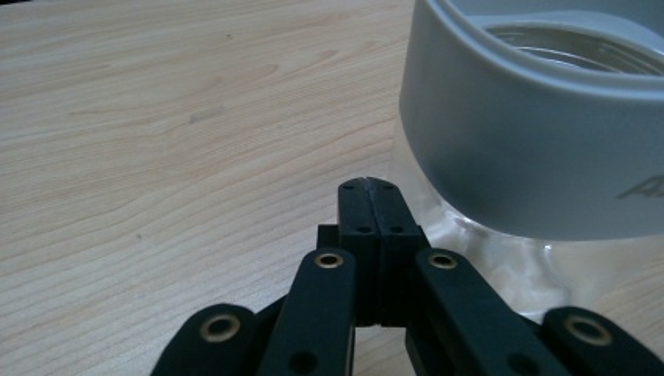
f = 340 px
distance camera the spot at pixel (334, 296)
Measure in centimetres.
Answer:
6.2 cm
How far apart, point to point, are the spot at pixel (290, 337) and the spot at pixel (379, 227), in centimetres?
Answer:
4.1 cm
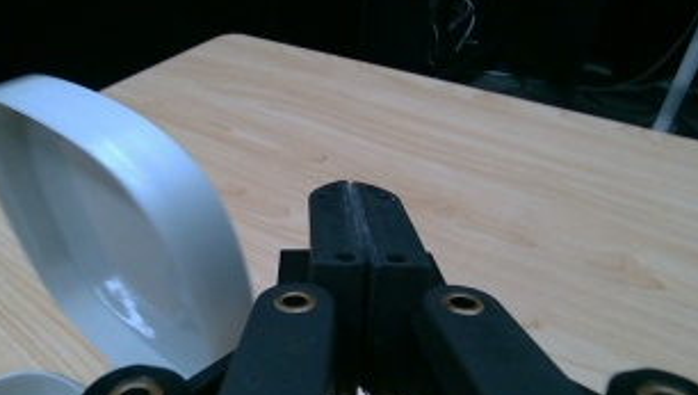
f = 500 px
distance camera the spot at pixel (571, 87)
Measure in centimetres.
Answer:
160.1 cm
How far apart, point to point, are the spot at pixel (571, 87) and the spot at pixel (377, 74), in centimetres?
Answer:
129.9 cm
